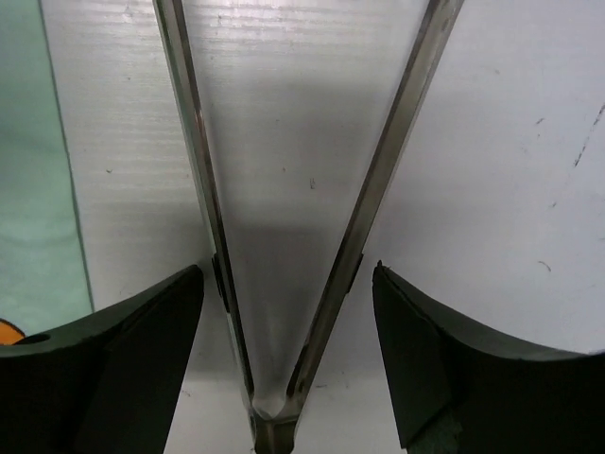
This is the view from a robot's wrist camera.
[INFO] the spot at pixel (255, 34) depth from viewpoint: 11.8 cm.
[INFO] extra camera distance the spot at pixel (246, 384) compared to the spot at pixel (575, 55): 4.5 cm.
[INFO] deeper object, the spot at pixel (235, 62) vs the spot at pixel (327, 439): The spot at pixel (327, 439).
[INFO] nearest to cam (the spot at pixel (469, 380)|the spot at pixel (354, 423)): The spot at pixel (469, 380).
